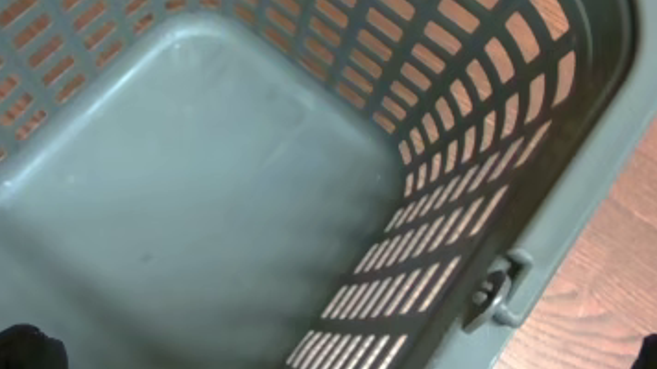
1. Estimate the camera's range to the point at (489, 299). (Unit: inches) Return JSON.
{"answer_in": 7.0}
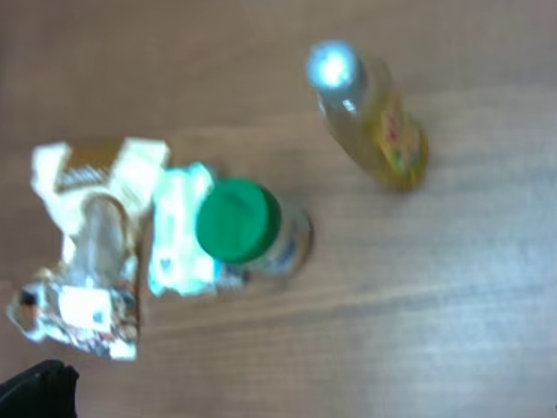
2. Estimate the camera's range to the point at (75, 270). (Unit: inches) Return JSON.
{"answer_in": 19.5}
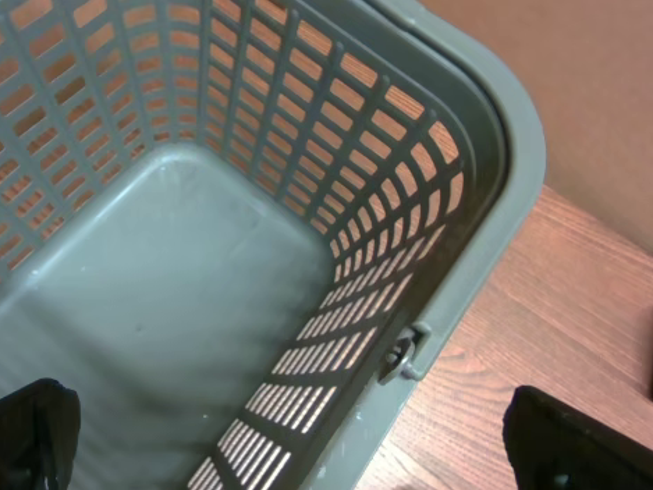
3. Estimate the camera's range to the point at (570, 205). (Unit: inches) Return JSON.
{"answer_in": 23.7}
